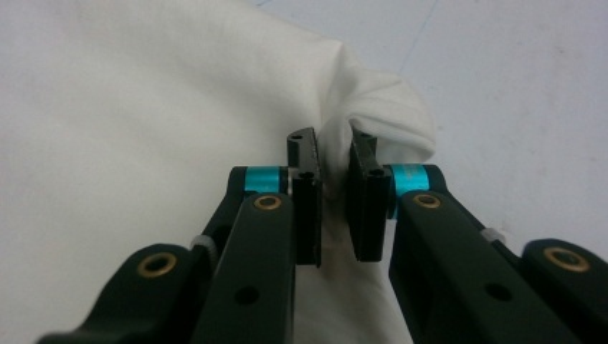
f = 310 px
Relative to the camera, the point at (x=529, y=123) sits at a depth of 12 cm.
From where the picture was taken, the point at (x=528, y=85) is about 13 cm away.
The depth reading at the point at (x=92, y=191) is 11 cm.
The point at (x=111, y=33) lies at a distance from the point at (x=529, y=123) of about 18 cm.
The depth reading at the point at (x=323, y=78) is 11 cm.
